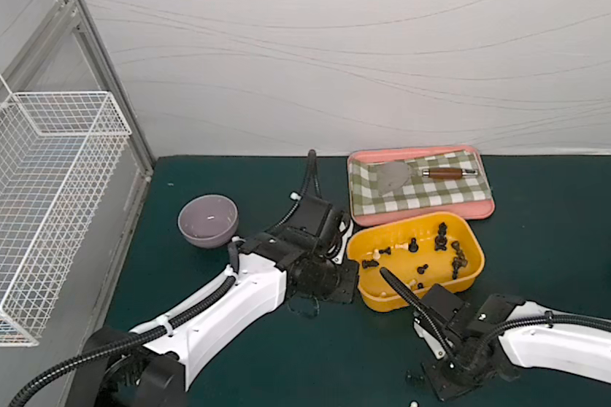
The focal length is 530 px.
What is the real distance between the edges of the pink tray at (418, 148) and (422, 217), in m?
0.185
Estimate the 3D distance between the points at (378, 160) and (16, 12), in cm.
71.3
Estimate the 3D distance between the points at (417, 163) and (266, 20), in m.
0.446
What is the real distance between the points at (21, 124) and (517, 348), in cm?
76.2
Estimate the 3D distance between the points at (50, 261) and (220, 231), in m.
0.407
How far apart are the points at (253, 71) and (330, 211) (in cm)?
49.7
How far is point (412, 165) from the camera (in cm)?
121.4
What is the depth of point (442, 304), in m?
0.715
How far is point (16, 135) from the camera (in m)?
0.776
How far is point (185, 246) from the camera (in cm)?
104.1
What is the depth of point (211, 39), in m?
1.030
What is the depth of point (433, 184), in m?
1.183
